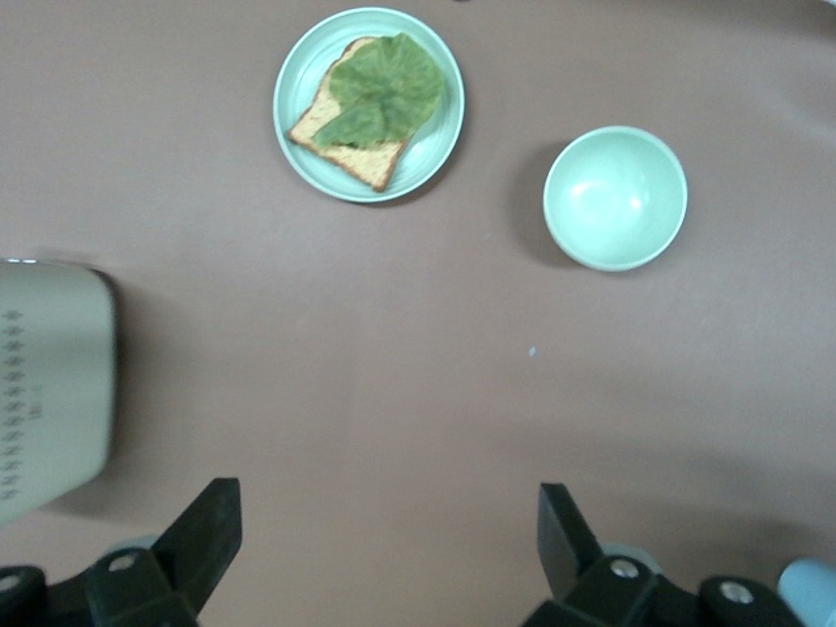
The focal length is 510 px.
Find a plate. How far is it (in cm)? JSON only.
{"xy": [327, 39], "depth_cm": 53.4}
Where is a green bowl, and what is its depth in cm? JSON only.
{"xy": [617, 188], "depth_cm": 52.1}
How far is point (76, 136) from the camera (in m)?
0.57
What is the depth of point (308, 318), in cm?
56.3
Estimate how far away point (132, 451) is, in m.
0.58
